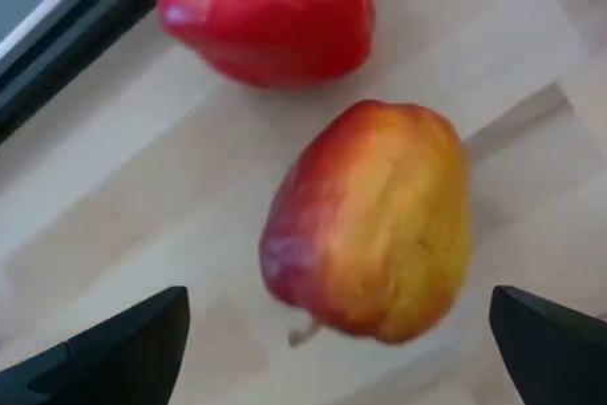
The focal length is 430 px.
How far ahead of your fingertips is the red pepper, counting only the way the gripper faces, in centimetres? Reply in plain English. -> About 7.0 centimeters, forward only.
Along the gripper frame's vertical axis, how far is the red pepper from where the gripper points, in centimetres? Reply in plain English. -> I'd say 6.6 centimeters up.
For the next grasp on the red pepper, shift left or shift right? Reply in plain English. -> The answer is left.
